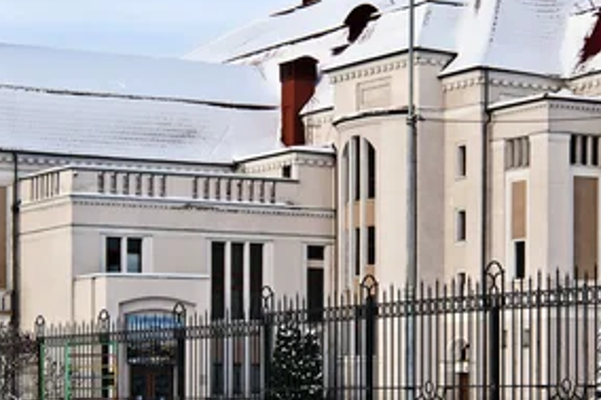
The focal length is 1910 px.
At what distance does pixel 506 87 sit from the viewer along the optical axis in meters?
54.2

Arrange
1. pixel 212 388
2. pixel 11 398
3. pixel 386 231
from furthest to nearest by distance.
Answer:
1. pixel 386 231
2. pixel 11 398
3. pixel 212 388

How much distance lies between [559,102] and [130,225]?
12.7m

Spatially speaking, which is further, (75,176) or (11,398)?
(75,176)

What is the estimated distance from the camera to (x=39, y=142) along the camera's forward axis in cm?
6022

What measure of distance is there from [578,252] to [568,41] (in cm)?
721

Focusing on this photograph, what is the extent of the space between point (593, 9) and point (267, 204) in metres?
11.2

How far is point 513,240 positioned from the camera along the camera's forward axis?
52.7 metres

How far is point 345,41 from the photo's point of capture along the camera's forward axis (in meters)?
64.3

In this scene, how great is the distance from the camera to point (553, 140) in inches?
2031

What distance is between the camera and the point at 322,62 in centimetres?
6517

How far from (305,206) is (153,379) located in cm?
2551

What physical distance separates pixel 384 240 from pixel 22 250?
37.2 feet

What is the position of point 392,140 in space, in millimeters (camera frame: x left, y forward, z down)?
(-2643, 54714, -1700)

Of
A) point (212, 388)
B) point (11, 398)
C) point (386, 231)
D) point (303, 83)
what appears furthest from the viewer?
point (303, 83)

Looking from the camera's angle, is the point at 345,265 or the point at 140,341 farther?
the point at 345,265

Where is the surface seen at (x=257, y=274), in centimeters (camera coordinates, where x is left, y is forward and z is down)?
(129, 5682, 221)

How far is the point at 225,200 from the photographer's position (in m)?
56.6

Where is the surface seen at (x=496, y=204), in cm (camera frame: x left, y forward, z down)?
(-552, 5369, 12)

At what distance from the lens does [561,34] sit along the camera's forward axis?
5616 centimetres

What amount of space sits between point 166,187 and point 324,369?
91.7 ft

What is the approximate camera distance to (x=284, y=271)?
188ft
